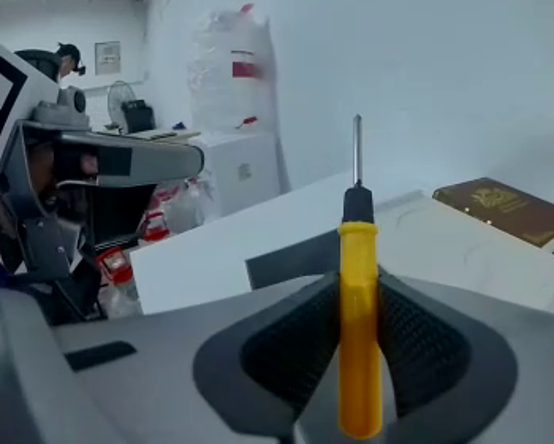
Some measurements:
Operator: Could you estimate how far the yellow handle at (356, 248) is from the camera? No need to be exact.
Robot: 11cm
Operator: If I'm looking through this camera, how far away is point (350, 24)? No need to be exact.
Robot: 51cm
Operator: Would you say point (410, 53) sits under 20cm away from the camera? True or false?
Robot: false
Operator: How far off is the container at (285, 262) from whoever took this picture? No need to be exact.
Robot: 29cm
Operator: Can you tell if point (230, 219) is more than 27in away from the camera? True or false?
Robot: false
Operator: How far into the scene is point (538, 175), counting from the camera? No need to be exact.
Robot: 28cm
